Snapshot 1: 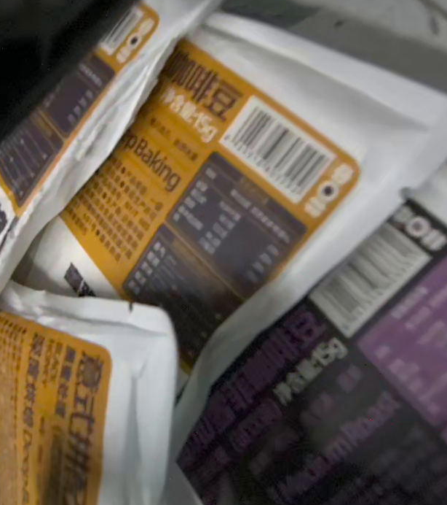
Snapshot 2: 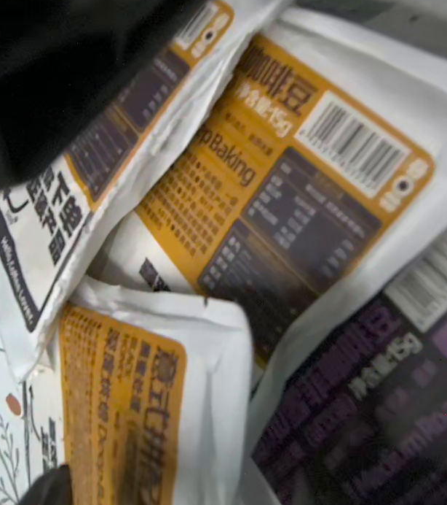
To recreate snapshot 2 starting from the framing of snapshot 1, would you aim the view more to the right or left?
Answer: Left
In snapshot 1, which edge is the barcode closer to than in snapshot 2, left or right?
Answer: Left
